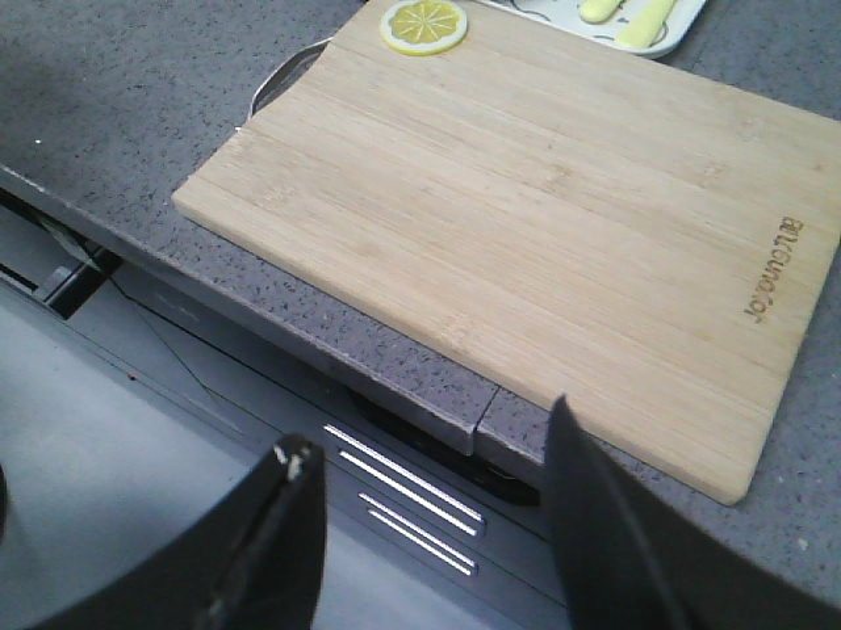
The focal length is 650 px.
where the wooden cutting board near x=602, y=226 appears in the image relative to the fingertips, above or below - Above.
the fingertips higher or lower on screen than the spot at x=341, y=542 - Higher.
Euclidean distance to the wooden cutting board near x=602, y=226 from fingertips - 0.259 metres.
